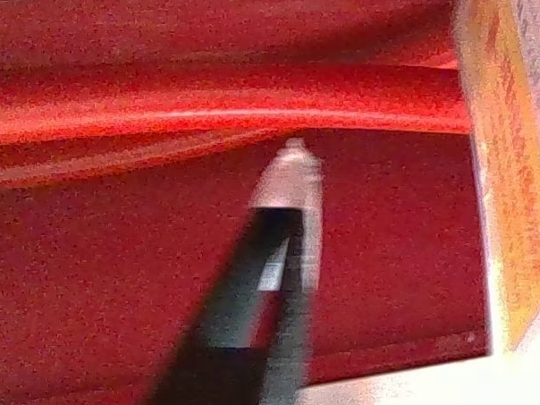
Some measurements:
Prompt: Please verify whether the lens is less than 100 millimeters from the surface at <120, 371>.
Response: No

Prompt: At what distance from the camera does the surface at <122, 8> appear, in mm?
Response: Approx. 205 millimeters

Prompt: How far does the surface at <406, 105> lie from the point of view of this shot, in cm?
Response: Approx. 19.3 centimeters

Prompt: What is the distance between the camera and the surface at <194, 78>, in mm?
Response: Approx. 197 millimeters

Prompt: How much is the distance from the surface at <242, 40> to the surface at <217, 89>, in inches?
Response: Approx. 1.2 inches

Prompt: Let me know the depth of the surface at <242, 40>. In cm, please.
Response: Approx. 21.5 centimeters

